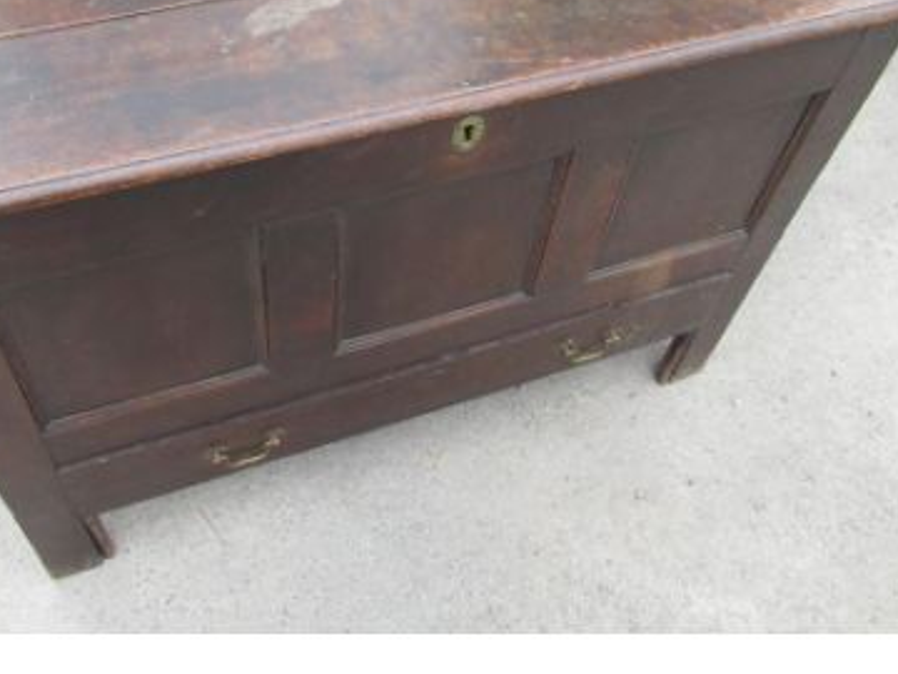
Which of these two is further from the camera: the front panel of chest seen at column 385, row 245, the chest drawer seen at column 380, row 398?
the chest drawer

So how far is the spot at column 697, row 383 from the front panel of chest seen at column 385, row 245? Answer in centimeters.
72.6 cm

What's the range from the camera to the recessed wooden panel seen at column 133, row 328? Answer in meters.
1.158 m

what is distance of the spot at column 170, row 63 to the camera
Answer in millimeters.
1092 mm

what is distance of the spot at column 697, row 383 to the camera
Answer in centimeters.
169.7 cm

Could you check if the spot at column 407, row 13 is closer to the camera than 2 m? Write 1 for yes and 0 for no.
1

